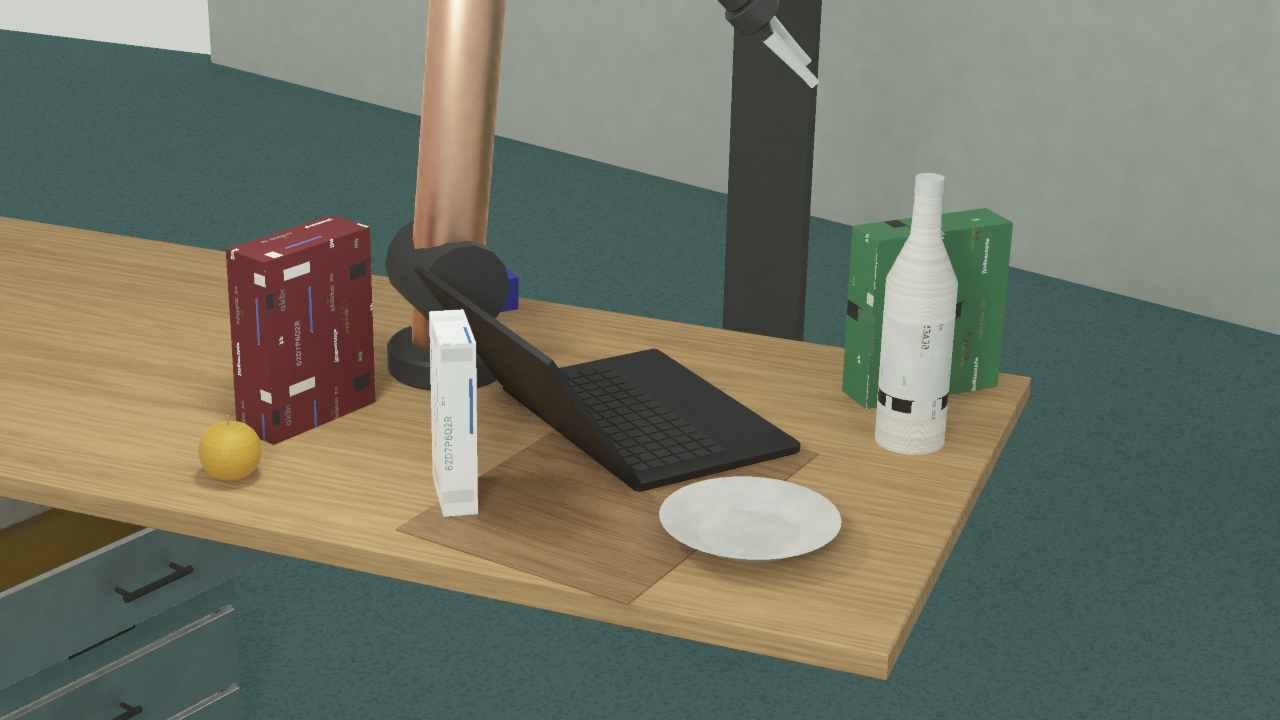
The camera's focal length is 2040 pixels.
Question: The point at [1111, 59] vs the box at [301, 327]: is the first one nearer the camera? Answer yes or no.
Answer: No

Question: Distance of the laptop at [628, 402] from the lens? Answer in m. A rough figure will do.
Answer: 2.3

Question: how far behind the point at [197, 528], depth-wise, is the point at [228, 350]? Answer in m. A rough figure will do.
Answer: 0.4

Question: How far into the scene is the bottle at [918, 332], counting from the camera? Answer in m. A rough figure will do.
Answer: 2.2

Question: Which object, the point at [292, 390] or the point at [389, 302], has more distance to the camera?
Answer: point at [389, 302]

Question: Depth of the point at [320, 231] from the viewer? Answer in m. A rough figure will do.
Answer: 2.2

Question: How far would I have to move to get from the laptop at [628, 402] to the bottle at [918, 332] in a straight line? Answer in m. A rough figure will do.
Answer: 0.3

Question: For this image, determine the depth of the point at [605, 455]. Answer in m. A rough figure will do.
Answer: 2.1

